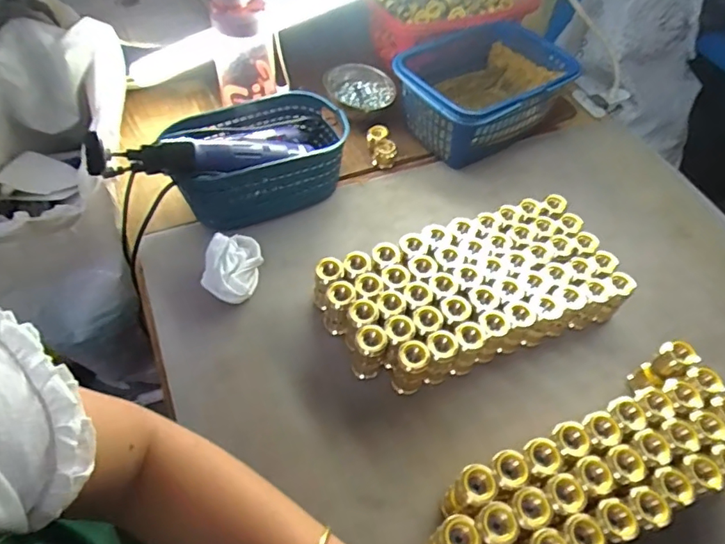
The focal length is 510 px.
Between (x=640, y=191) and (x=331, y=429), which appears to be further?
(x=640, y=191)

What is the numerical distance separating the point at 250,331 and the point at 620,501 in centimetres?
39.1

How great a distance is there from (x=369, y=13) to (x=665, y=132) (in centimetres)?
76.9

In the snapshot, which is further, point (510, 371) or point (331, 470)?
point (510, 371)

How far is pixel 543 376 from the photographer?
568 mm

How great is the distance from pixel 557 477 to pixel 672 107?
0.97 m

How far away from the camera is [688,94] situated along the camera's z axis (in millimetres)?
1114

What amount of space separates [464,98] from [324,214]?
35.9cm

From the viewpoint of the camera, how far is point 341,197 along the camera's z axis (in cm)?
69.4

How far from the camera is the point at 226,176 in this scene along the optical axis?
1.943 feet

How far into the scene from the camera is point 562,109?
805 millimetres

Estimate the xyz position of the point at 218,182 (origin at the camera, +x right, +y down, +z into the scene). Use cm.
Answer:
(-16.8, -10.4, 59.8)

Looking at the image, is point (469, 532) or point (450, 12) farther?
point (450, 12)

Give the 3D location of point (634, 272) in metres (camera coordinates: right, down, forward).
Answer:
(0.350, 0.001, 0.660)

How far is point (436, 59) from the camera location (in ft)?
2.60

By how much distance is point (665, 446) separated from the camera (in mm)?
449

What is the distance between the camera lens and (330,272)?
563 mm

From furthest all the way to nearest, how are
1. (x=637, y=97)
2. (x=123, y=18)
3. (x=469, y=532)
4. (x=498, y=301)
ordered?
(x=637, y=97) > (x=123, y=18) > (x=498, y=301) > (x=469, y=532)

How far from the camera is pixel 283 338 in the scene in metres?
0.57

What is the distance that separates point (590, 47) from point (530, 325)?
0.78 meters

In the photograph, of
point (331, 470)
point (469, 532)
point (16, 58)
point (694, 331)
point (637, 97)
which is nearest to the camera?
point (469, 532)

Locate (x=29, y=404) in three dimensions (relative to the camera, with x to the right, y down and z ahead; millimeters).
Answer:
(-177, 71, 273)

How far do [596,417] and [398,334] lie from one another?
196 millimetres
